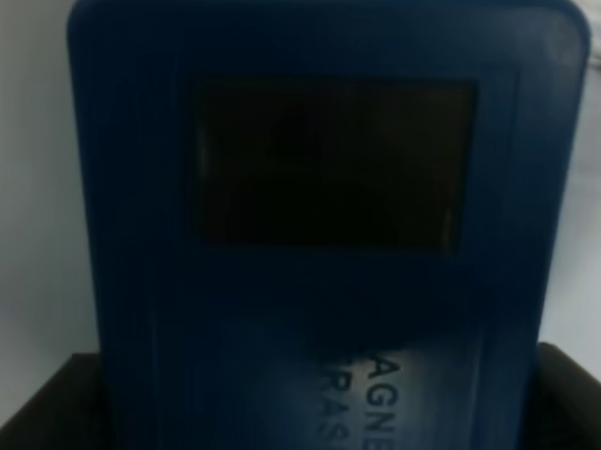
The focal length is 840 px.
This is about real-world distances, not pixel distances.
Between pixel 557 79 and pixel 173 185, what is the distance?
4.5 centimetres

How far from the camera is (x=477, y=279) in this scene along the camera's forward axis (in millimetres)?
103

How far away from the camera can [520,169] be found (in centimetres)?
9.8

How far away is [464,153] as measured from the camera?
0.319 ft

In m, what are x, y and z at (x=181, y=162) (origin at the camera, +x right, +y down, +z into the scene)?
(-0.014, -0.007, 0.097)

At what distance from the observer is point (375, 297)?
10.4 cm

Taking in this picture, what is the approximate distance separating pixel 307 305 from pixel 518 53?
39 millimetres

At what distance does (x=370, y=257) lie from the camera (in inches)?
4.03

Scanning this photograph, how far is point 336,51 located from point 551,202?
31 millimetres

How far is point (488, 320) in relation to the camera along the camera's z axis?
10.6cm

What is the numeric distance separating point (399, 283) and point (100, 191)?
0.124ft

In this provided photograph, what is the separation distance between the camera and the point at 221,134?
96mm

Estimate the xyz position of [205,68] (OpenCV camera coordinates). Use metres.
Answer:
(-0.011, -0.017, 0.093)

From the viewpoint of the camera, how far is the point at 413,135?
0.316ft

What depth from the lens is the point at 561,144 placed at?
0.318 feet

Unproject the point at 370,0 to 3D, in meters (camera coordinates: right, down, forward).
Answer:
(0.008, -0.024, 0.091)

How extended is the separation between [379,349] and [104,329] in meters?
0.04

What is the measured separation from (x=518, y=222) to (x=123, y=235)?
47 millimetres
